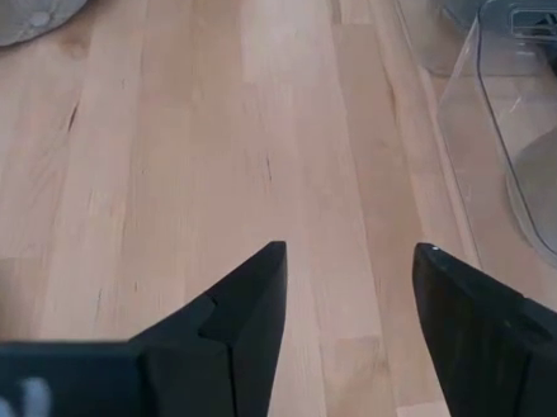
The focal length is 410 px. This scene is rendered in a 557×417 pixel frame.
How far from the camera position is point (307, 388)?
0.280 m

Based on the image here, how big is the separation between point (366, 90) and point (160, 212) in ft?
0.726

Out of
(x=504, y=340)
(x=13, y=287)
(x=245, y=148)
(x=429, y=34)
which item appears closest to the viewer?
(x=504, y=340)

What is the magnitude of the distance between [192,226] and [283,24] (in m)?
0.239

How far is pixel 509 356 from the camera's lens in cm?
6.3

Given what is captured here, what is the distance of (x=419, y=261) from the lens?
10.3 cm

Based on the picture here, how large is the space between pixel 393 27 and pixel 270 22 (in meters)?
0.133

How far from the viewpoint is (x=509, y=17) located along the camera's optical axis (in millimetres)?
319

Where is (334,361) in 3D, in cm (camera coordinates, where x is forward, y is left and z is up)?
(28.8, -3.9, -10.7)

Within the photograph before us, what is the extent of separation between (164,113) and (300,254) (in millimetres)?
174

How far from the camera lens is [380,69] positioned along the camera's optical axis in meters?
0.406

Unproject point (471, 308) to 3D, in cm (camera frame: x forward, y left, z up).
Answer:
(7.5, -3.6, -1.9)

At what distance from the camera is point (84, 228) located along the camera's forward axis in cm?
32.2

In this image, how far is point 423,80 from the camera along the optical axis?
40.3cm

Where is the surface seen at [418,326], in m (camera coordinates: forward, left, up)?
(0.301, -0.104, -0.088)

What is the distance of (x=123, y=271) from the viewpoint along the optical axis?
30.9 cm

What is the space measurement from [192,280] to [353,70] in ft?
0.831

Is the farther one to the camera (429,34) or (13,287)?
(429,34)

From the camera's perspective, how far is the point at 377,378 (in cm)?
28.4

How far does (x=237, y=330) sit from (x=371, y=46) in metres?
0.415

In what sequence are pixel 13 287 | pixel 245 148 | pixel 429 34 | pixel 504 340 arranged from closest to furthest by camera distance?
pixel 504 340 → pixel 13 287 → pixel 245 148 → pixel 429 34

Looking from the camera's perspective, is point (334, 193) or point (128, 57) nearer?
point (334, 193)

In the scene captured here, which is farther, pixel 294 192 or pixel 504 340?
pixel 294 192
